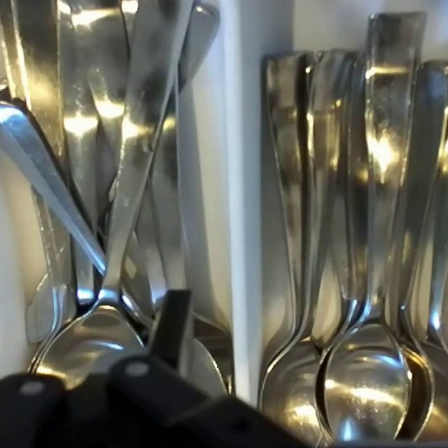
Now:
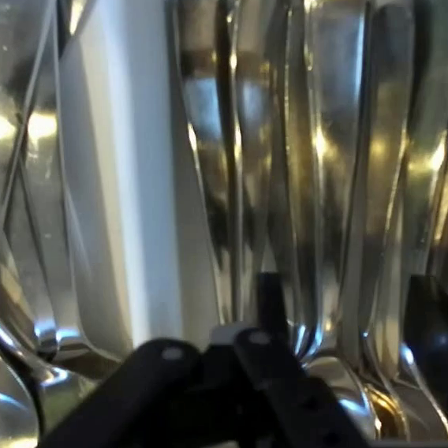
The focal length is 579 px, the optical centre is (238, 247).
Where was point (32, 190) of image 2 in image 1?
[157, 197]
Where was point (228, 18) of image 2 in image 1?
[306, 70]
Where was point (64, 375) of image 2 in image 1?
hidden
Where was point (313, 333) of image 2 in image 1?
[363, 305]
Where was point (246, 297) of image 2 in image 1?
[312, 278]
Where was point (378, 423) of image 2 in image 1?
[409, 374]
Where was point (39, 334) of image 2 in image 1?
[154, 302]
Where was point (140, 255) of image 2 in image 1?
[242, 250]
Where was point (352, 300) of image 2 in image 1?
[394, 281]
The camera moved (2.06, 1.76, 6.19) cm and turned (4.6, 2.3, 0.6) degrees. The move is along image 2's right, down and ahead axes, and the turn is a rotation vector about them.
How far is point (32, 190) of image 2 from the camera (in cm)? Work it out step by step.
Match in image 1: (157, 197)
Lens distortion: small
With the camera's turn undone = (157, 197) rotated by (-4.6, -2.3, -0.6) degrees = (133, 244)
Disparity in x = 133 - 32 = 101 px
Pixels from centre = 133 - 238 = -105 px
Depth = (focal length * move right - pixels from centre * move ahead) / disparity = (579 * 2.06 - (-105) * 6.19) / 101 = (1192.74 - (-649.95)) / 101 = 1842.69 / 101 = 18.2 cm
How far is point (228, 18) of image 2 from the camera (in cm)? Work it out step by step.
Match in image 1: (306, 70)
Lens distortion: small
With the camera's turn undone = (306, 70) rotated by (-4.6, -2.3, -0.6) degrees = (280, 120)
Disparity in y = 120 - 18 = 102 px
Pixels from centre = 120 - 247 = -127 px
Depth = (focal length * move down - pixels from centre * move ahead) / disparity = (579 * 1.76 - (-127) * 6.19) / 102 = (1019.04 - (-786.13)) / 102 = 1805.17 / 102 = 17.7 cm
